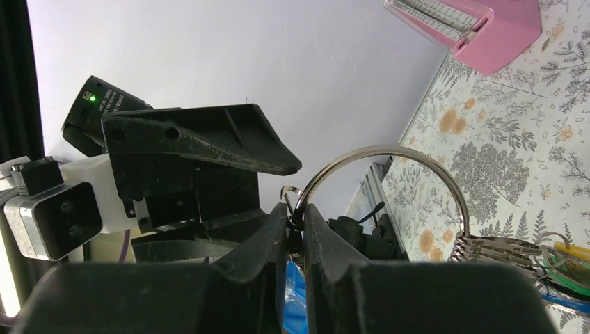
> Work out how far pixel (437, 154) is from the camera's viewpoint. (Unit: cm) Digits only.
54.8
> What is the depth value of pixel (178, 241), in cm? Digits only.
21.1
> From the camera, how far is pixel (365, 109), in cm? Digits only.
77.7
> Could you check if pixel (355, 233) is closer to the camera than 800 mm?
yes
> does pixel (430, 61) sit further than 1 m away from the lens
no
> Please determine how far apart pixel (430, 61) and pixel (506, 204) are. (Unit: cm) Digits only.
45.4
